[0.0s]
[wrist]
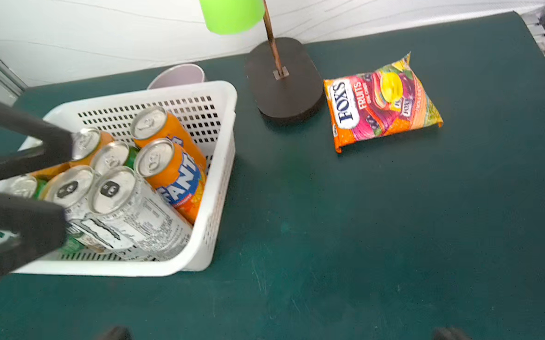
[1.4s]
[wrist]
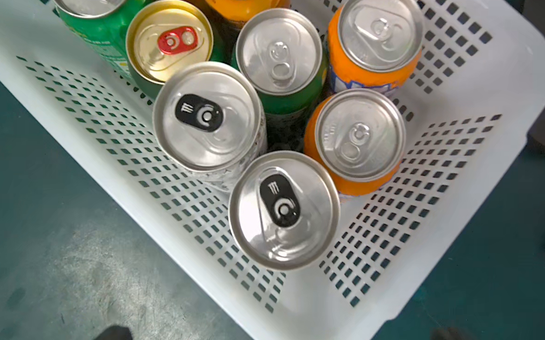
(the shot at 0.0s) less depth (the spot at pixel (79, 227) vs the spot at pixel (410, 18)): the spot at pixel (79, 227)
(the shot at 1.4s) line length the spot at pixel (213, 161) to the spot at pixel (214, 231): 3.8 in
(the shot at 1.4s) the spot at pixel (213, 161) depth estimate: 6.2 in
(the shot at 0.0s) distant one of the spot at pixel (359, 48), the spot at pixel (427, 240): the spot at pixel (359, 48)
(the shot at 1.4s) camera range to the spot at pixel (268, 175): 6.2 in
